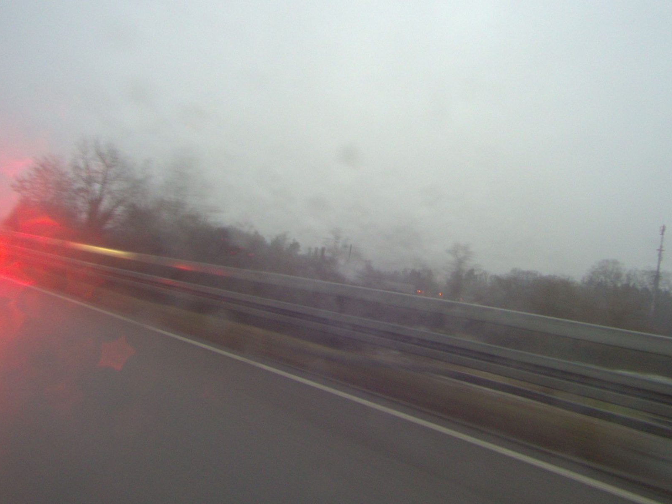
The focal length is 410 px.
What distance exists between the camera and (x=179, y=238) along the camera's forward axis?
15013mm

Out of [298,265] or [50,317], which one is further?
[298,265]

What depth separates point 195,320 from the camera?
8593 mm

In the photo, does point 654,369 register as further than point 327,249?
No

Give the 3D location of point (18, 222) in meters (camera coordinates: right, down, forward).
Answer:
(-10.00, -0.88, 13.71)

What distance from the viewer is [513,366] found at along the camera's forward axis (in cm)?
5139

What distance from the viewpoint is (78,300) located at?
9.10 meters

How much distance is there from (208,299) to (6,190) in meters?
3.79

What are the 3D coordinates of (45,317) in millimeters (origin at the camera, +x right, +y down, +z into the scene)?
(-4834, 1061, 7197)

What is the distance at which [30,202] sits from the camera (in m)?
27.7

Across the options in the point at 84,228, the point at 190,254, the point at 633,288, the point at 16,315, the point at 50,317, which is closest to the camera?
the point at 16,315

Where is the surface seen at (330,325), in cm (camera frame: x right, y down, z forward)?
(-7, 102, 599)

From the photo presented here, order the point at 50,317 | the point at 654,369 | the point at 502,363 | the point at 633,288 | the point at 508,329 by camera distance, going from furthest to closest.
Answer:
the point at 502,363 → the point at 633,288 → the point at 50,317 → the point at 508,329 → the point at 654,369

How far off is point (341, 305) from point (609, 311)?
2427cm

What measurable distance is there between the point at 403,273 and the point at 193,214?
12.6m

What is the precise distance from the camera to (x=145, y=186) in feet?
101

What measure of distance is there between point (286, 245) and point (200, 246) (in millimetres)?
3175

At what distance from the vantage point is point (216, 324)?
833 centimetres

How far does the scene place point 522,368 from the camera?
168 feet

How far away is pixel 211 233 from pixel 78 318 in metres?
7.63

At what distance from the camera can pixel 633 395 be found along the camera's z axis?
143 feet

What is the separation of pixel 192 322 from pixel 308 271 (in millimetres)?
3920
